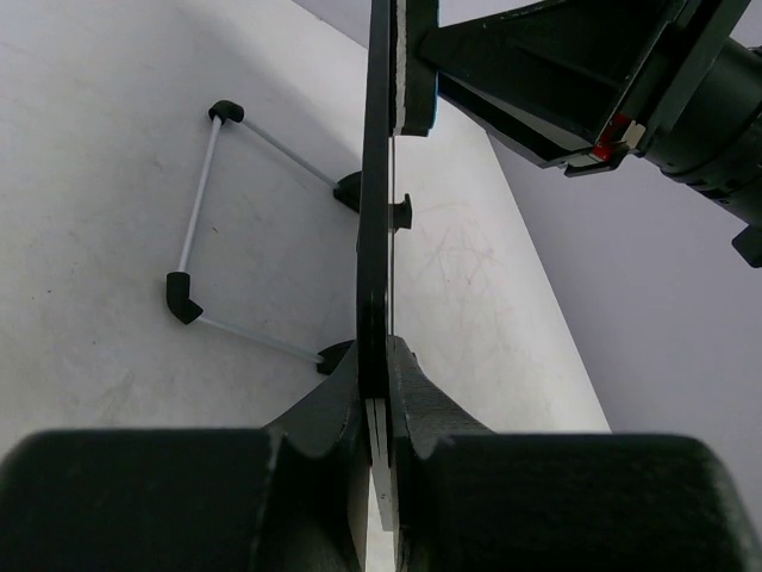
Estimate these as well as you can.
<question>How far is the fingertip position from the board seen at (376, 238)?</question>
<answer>approximately 5.9 cm</answer>
